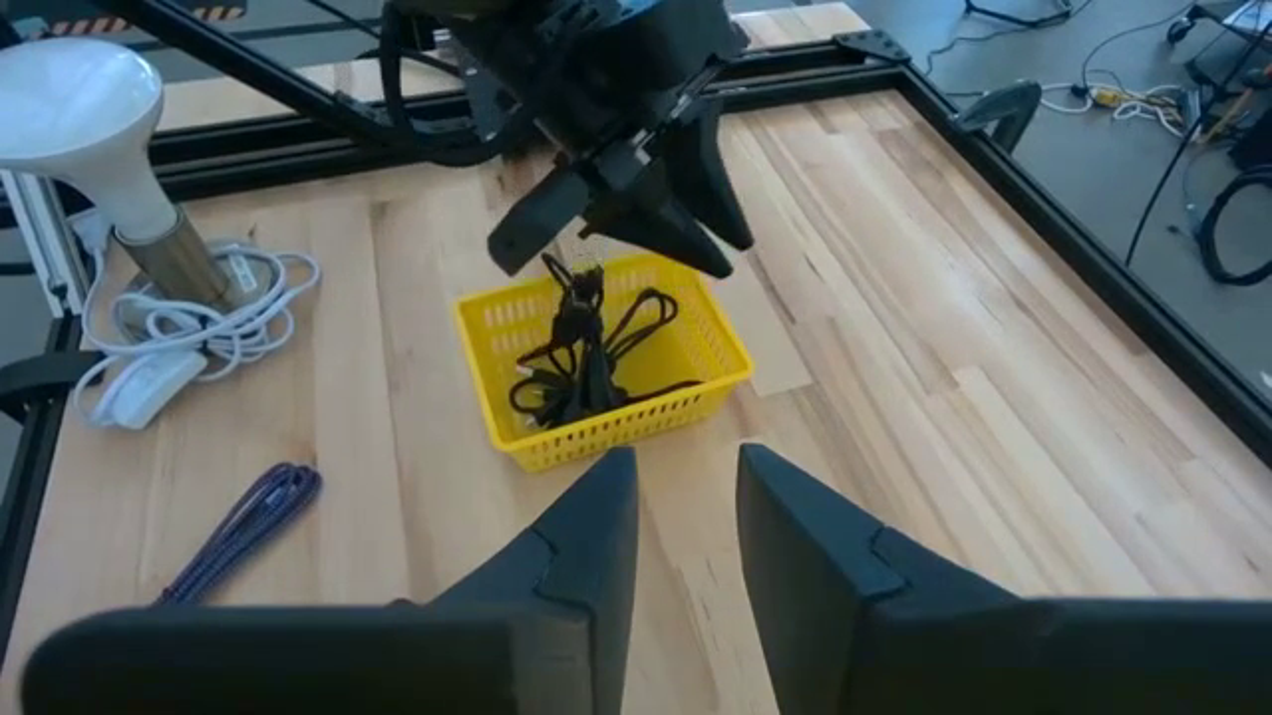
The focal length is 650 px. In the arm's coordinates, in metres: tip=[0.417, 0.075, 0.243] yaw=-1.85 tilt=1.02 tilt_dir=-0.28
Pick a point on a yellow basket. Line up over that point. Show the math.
Yellow basket: at (700, 392)
Going straight down, the gripper lands: below the picture
Gap right in the picture ≈ 0.029 m
Gap up in the picture ≈ 0.156 m
Picture right, in the arm's axes = (cos(yaw), sin(yaw)) = (cos(-1.85), sin(-1.85)) = (-0.276, -0.961)
Picture up, in the arm's axes = (-sin(yaw), cos(yaw)) = (0.961, -0.276)
Move = gap right * picture right + gap up * picture up = 0.029 * (-0.276, -0.961) + 0.156 * (0.961, -0.276) = (0.142, -0.071) m
Target = tip + move = (0.417, 0.075) + (0.142, -0.071) = (0.559, 0.004) m
Length of the move = sqrt(0.142^2 + (-0.071)^2) = 0.159 m
Lined up before the move (within 0.02 m)? 0.159 >= 0.02, so no
